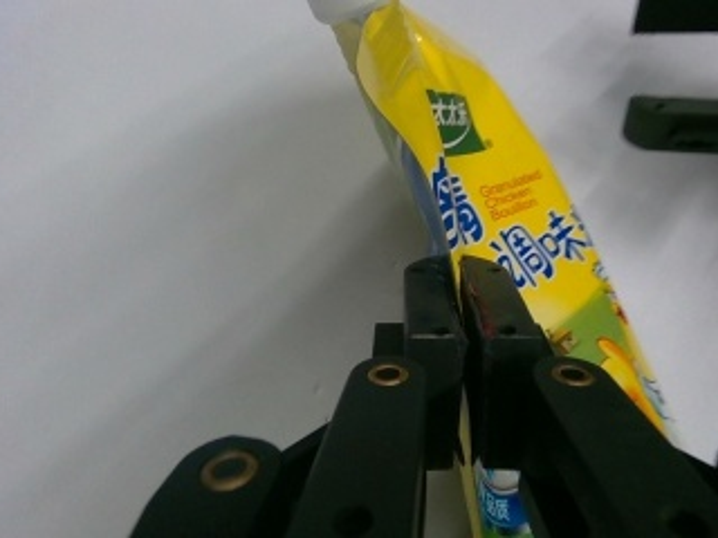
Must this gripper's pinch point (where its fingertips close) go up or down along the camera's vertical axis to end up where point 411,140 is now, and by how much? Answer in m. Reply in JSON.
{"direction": "up", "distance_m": 0.040}

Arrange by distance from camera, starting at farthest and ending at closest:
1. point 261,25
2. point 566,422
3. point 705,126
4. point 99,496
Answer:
point 261,25, point 705,126, point 99,496, point 566,422

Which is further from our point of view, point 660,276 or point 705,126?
point 660,276

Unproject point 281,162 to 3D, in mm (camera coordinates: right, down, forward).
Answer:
(-30, -42, 193)

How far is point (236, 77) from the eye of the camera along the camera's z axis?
0.661ft

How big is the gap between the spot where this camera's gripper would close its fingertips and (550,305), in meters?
0.039

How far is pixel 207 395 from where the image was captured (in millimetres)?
159

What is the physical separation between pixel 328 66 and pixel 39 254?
0.132 meters

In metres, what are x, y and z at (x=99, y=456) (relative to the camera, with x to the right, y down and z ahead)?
(-0.075, 0.055, 0.148)

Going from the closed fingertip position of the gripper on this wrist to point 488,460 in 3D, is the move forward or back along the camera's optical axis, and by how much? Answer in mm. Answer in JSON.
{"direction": "back", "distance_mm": 30}

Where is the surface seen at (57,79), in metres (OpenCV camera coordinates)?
(-0.109, -0.069, 0.185)

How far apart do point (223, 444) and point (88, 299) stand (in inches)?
4.74

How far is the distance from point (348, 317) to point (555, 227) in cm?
7.8

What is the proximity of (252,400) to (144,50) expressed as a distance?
0.142 m

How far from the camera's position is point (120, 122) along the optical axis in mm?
184

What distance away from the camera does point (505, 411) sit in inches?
3.10

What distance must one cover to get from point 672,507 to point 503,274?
0.206 ft

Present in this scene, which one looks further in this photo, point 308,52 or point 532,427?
point 308,52

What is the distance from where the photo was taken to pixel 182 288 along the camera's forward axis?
0.169m

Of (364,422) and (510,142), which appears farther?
(510,142)

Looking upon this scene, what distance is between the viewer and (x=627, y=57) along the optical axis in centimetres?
26.2

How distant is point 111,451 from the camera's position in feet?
0.489

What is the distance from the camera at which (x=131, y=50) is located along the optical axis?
0.195 metres

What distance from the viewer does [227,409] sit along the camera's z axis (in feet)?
0.523

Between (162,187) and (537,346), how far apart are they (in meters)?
0.148

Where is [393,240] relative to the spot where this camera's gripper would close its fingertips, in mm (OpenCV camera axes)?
(-7, -18, 80)

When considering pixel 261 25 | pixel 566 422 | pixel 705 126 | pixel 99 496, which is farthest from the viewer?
pixel 261 25
